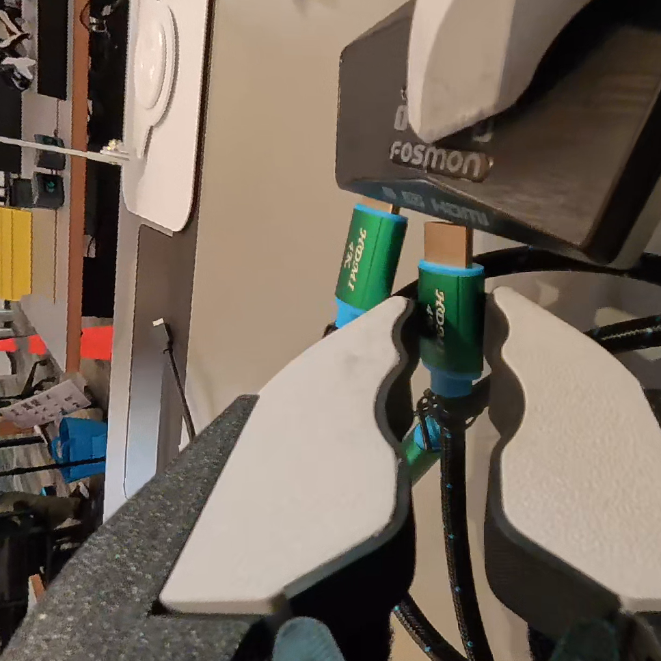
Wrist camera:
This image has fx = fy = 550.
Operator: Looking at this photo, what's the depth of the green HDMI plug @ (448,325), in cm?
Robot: 12.4 cm.
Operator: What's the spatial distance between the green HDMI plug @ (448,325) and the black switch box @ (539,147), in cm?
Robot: 4.6 cm.
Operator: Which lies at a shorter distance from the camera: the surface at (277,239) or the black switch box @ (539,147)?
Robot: The black switch box @ (539,147).
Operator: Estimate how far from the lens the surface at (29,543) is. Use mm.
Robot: 3775 mm.
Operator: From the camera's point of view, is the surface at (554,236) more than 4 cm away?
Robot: Yes.
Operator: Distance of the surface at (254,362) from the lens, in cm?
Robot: 33.9 cm.
